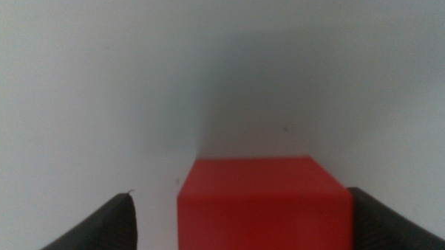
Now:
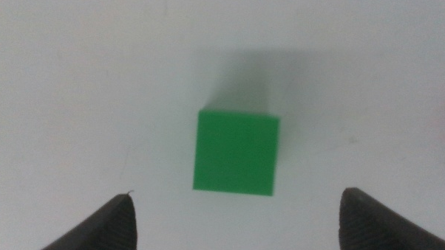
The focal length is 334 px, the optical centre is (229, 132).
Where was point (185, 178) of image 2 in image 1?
out of view
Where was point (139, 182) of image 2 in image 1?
out of view
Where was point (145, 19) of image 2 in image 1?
out of view
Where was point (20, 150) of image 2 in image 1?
out of view
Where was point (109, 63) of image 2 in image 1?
out of view
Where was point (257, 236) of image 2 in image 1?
out of view
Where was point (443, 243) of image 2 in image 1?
on the gripper
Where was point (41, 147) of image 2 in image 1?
out of view
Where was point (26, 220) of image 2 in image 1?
out of view
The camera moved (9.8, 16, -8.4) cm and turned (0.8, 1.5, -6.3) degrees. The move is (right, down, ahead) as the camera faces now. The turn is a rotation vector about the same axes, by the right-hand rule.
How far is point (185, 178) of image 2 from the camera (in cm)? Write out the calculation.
In image 1: out of view, so can't triangulate
Depth ≈ 24.9 cm
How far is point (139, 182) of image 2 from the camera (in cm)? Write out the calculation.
In image 1: out of view, so can't triangulate
Depth ≈ 24.9 cm
